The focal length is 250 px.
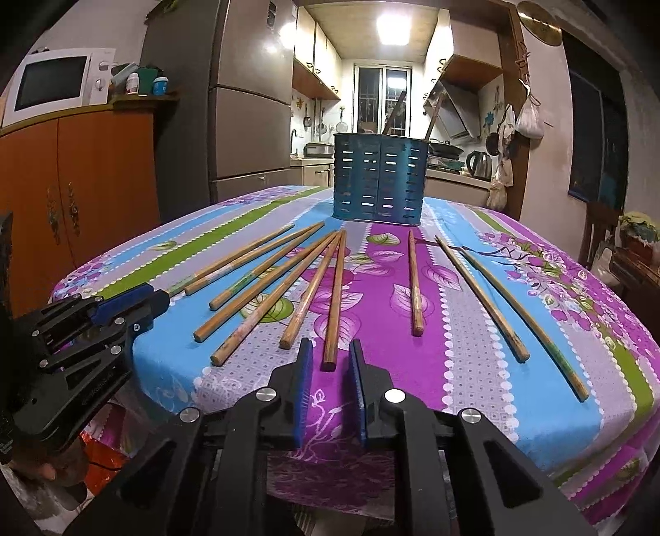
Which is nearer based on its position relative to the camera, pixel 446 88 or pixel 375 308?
pixel 375 308

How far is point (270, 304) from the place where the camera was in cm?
17.4

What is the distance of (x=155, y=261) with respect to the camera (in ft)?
0.814

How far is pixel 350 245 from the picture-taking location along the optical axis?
295mm

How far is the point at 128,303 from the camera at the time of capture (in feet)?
0.443

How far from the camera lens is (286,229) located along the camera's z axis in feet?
1.126

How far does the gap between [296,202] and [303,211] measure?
0.072 m

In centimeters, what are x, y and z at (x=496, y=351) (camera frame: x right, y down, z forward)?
(10.8, 4.5, 13.3)

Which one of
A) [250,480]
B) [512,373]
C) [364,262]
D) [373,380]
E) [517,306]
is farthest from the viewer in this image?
[364,262]

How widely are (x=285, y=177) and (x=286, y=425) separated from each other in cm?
130.3

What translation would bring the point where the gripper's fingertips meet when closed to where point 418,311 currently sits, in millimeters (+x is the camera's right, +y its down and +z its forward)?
(60, -16, 35)

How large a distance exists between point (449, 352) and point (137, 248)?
39.2 centimetres

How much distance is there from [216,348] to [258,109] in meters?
1.072

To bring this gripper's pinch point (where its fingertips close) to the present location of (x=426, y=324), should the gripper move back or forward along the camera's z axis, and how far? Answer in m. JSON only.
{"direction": "forward", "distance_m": 0.032}

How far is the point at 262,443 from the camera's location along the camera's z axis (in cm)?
6.1

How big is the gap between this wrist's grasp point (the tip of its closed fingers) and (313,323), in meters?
0.035

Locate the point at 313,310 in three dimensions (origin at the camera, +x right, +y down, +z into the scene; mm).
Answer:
(-10, 20, 174)

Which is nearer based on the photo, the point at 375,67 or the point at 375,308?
the point at 375,308

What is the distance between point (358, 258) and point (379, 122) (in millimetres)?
3618

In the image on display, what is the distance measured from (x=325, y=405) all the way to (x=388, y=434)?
0.046 meters

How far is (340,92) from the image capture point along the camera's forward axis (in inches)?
106.29

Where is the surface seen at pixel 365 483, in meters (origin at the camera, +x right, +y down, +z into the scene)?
(0.019, 0.105, 0.100)

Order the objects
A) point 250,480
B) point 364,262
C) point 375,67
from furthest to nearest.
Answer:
point 375,67 > point 364,262 > point 250,480

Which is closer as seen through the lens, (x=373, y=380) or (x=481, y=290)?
(x=373, y=380)

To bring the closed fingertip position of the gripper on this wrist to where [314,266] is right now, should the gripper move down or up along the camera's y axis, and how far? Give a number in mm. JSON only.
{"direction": "up", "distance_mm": 51}

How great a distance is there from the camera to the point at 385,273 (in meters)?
0.230

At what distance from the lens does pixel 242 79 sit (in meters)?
0.700
